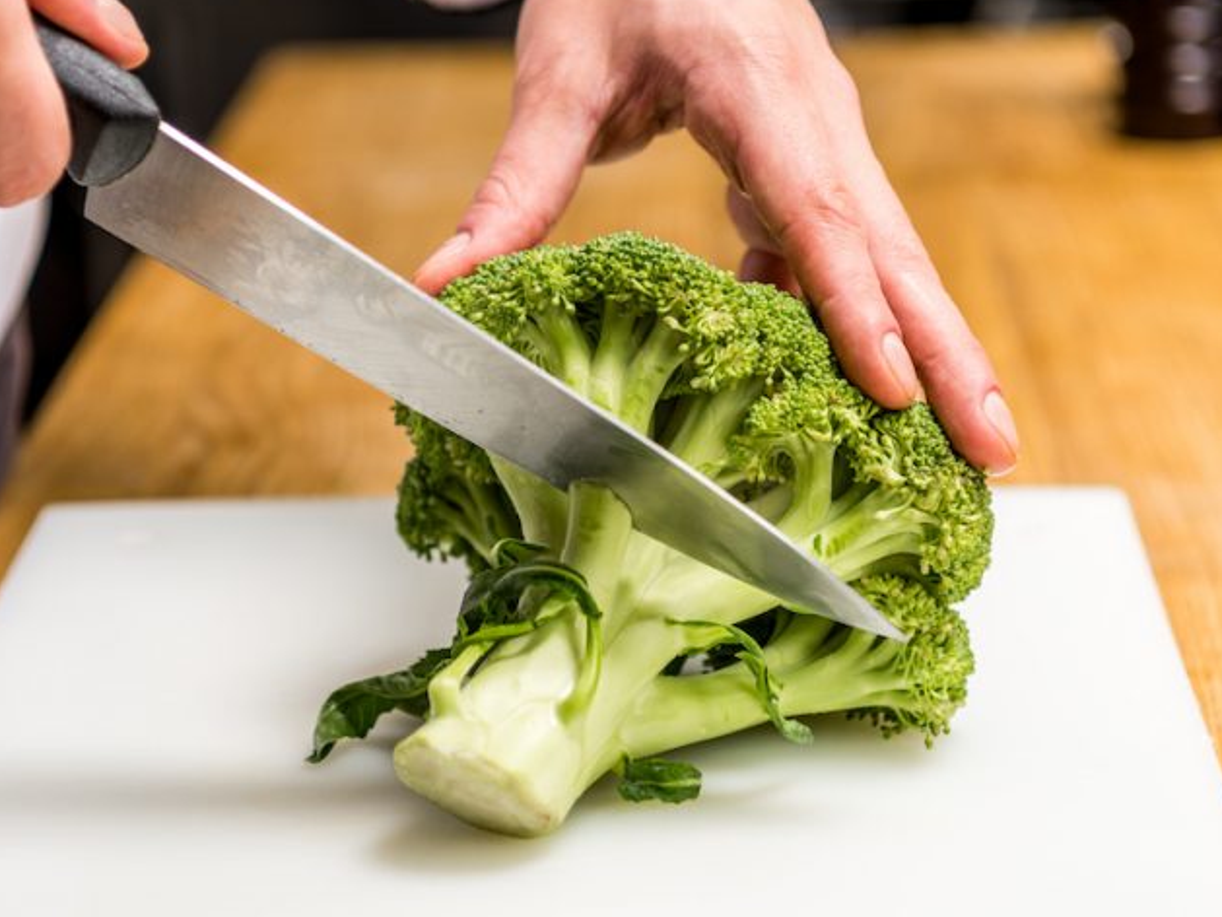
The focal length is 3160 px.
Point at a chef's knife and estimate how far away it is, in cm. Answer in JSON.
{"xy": [399, 331], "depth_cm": 69.7}
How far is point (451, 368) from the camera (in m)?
0.699
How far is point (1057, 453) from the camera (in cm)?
90.9
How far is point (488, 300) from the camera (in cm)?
73.6
